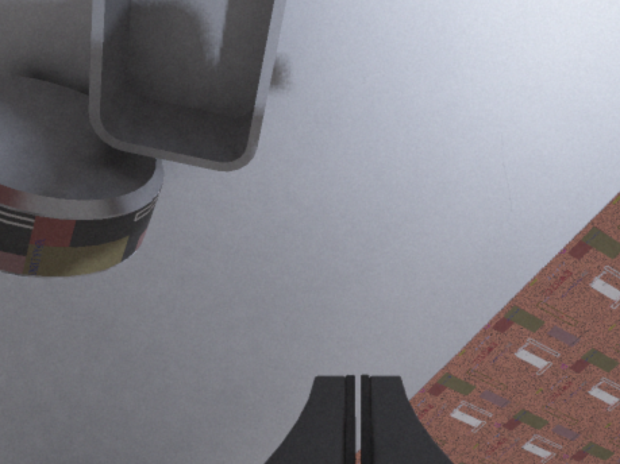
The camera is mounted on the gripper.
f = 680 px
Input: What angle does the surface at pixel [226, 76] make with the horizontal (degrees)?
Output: 0
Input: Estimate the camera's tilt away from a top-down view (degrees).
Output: 33
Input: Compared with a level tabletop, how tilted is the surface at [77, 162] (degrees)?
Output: 90
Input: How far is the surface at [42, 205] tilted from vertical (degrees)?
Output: 43
